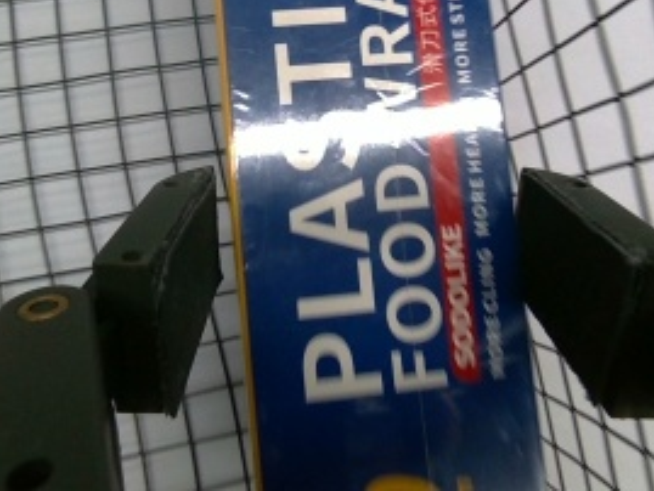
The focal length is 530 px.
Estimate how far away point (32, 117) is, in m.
0.154
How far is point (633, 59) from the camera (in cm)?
16.7
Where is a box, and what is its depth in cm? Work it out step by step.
Position in the image: (395, 399)
Opposite edges: (234, 212), (508, 186)
Apparent size = √((508 - 234)² + (212 - 186)²) = 275 px
Actual size ≈ 4.5 cm
Depth = focal length · actual size / apparent size = 530 · 4.5 / 275 = 8.7 cm
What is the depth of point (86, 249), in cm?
15.1
